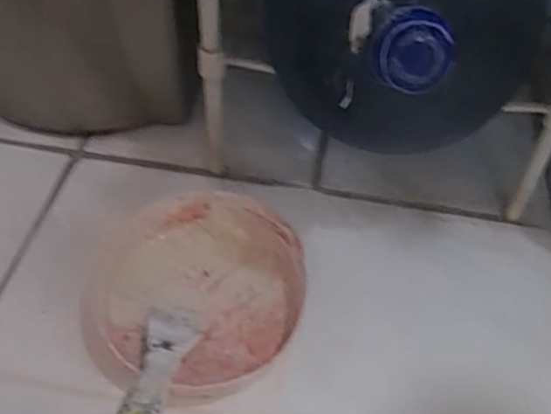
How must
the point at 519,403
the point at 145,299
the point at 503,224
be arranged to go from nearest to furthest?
the point at 519,403 → the point at 145,299 → the point at 503,224

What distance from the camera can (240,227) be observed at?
67.0 cm

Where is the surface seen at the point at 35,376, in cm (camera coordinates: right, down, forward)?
(-22.6, 16.0, 59.8)

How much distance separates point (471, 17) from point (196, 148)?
351 mm

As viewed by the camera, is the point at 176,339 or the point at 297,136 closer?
the point at 176,339

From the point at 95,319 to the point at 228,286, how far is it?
0.450 feet

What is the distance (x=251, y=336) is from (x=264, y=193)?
199mm

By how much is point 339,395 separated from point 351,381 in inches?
0.78

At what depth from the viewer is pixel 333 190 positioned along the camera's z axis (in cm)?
76.0

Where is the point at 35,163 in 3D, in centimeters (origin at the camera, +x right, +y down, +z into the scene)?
(-29.5, -5.3, 78.3)

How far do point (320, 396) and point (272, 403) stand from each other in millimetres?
46

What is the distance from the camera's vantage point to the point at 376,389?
596 mm

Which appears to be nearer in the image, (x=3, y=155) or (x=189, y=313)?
(x=189, y=313)

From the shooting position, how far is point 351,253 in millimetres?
713

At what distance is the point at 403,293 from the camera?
675mm

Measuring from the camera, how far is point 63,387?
590 mm

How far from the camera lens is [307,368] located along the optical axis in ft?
1.970

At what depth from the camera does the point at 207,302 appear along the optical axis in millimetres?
653

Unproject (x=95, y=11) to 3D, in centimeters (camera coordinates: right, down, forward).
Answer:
(-21.6, -23.5, 76.0)

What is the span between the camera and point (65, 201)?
0.732 metres

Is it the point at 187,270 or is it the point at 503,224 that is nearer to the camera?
the point at 187,270

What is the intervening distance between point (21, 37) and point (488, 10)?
54.1cm

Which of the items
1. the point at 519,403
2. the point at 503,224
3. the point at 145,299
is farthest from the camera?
the point at 503,224
